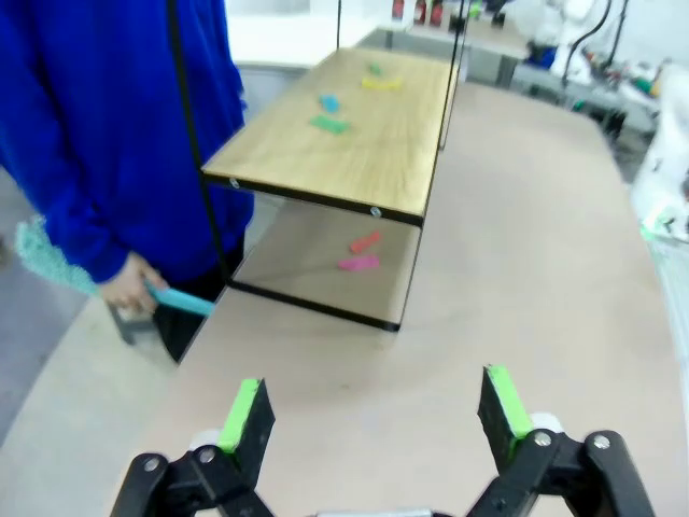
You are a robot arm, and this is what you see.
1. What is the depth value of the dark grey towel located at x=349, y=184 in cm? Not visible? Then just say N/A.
N/A
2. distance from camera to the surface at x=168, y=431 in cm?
Around 32.5 centimeters.
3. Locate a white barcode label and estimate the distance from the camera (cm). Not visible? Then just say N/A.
N/A
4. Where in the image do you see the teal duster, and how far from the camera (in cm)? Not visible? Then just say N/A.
x=54, y=264, 49.3 centimeters
